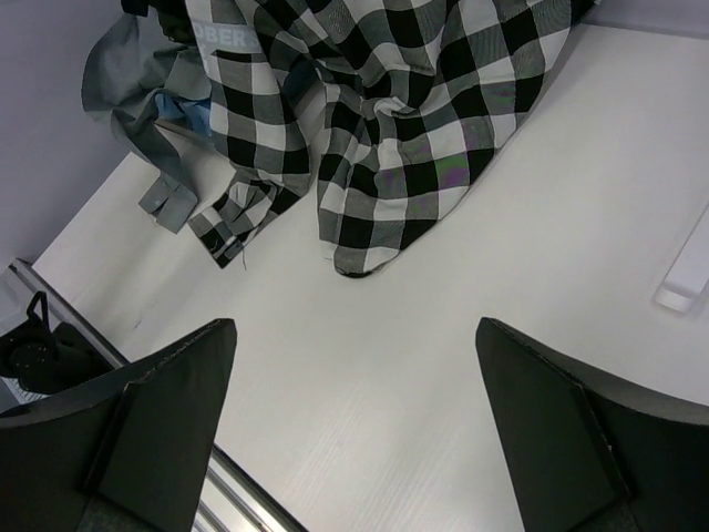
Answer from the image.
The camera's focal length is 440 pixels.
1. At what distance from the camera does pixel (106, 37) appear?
about 642 millimetres
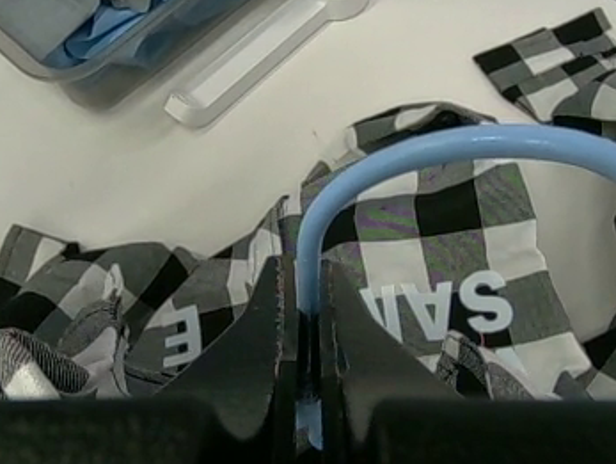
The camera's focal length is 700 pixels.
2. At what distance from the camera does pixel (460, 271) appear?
about 421 millimetres
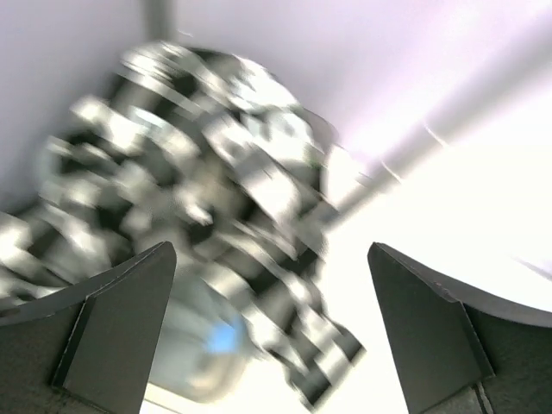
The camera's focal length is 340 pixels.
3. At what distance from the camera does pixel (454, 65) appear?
about 393 millimetres
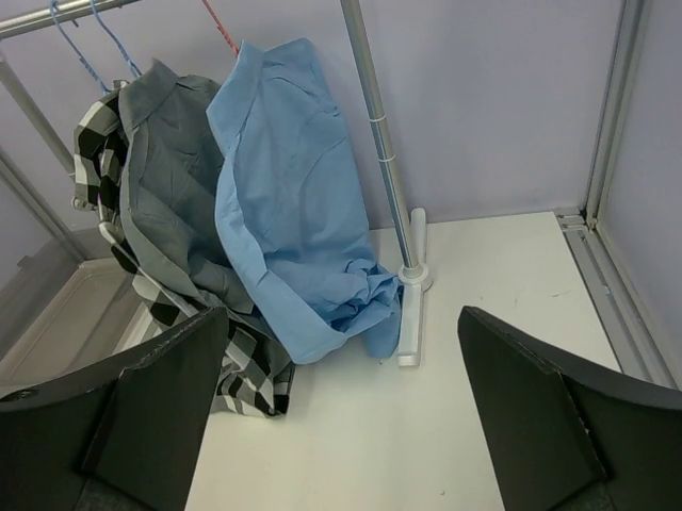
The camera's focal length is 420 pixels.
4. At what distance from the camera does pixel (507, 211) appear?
about 850 millimetres
